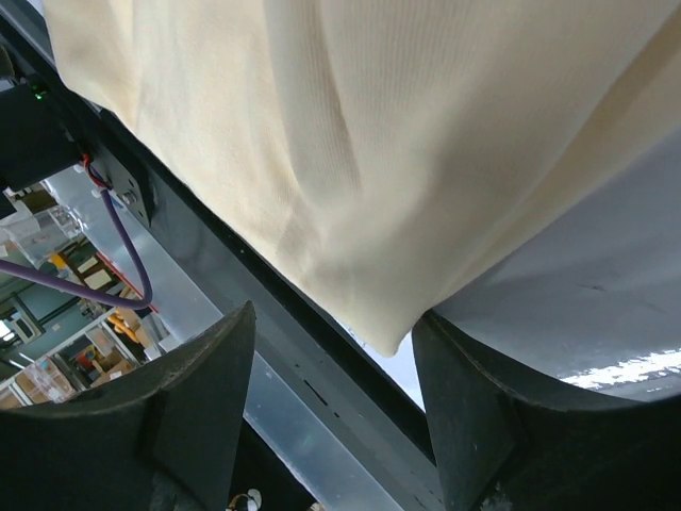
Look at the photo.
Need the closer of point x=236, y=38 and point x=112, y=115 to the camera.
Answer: Point x=236, y=38.
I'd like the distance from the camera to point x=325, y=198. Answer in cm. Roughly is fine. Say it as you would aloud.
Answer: Eleven centimetres.
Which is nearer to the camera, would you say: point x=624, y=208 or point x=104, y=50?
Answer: Point x=624, y=208.
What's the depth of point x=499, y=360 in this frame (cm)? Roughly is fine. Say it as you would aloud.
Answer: Nine centimetres.
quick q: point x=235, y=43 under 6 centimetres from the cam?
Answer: No.
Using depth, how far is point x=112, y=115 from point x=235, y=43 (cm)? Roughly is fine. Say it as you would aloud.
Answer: Twenty-one centimetres.
